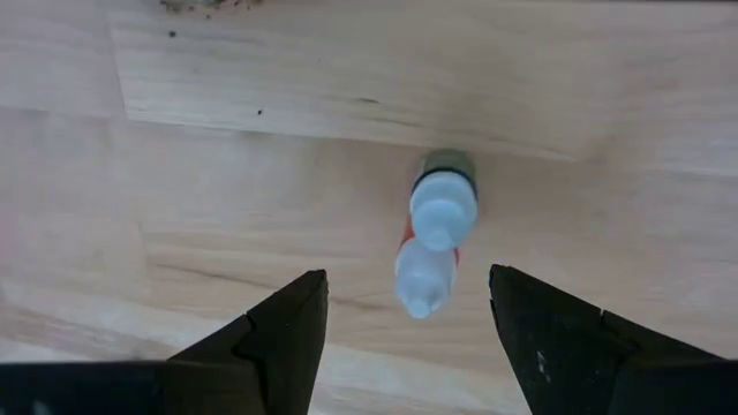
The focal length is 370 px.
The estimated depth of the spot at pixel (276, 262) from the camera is 158 millimeters.
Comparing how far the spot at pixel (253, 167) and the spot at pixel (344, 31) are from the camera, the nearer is the spot at pixel (344, 31).
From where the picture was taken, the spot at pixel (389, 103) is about 123 millimeters away.
